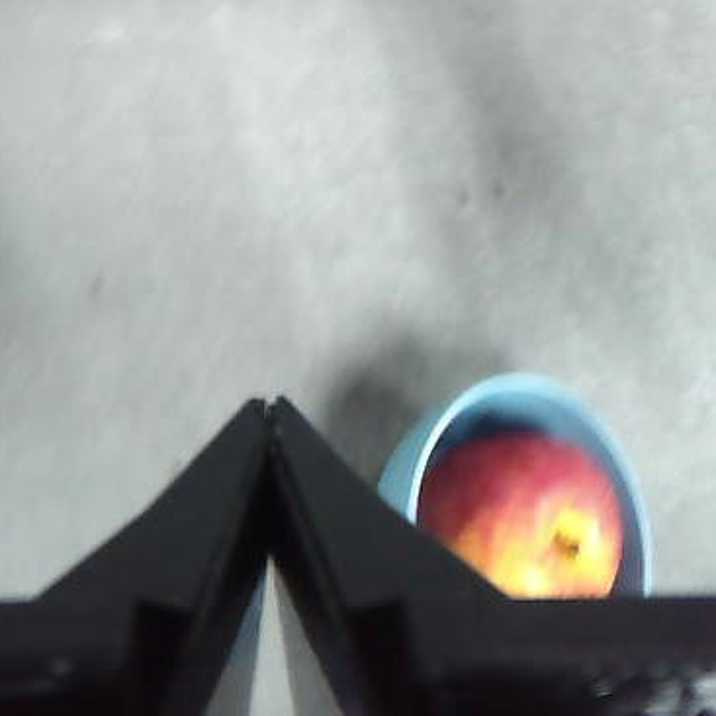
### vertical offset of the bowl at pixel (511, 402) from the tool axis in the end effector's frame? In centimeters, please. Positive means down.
11.2

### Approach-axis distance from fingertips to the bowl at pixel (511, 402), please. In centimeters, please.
20.8

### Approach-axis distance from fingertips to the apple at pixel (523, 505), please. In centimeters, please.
16.4

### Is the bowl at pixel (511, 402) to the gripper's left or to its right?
right

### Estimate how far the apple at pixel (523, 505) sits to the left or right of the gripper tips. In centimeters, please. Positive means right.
9.2

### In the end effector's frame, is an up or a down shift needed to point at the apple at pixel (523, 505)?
down

